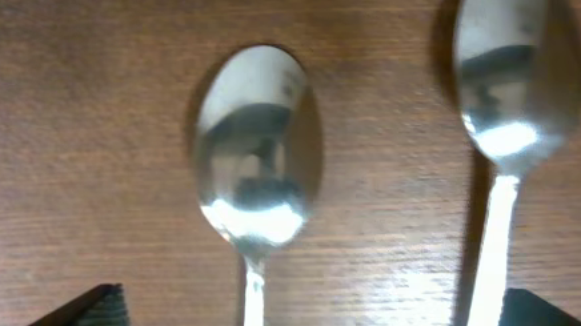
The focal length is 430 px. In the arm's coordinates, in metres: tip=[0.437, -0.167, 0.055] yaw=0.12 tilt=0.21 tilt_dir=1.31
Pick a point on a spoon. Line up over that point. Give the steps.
Spoon: at (257, 132)
Where the gripper would land: (297, 222)
Error right in the picture ≈ -0.013 m
Error up in the picture ≈ 0.030 m
Picture right, in the arm's axes = (cos(yaw), sin(yaw)) = (cos(0.12), sin(0.12)) = (0.993, 0.120)
Picture up, in the arm's axes = (-sin(yaw), cos(yaw)) = (-0.120, 0.993)
Move = error right · picture right + error up · picture up = -0.013 · (0.993, 0.120) + 0.030 · (-0.120, 0.993) = (-0.017, 0.028) m
New position = tip + move = (0.437, -0.167) + (-0.017, 0.028) = (0.420, -0.139) m
Distance to move = √((-0.017)² + 0.028²) = 0.033 m
Lined up already (within 0.02 m)? 0.033 ≥ 0.02, so no
